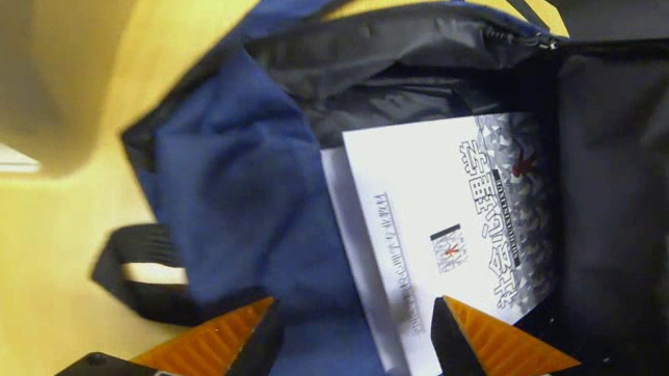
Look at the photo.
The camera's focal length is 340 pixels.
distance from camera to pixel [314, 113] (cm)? 17 centimeters
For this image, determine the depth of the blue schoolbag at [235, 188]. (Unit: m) 0.16 meters
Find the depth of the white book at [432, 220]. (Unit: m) 0.16 meters
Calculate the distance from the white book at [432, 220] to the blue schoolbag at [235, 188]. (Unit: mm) 99 millimeters
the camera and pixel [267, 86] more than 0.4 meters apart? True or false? False
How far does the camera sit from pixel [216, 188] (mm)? 155 millimeters
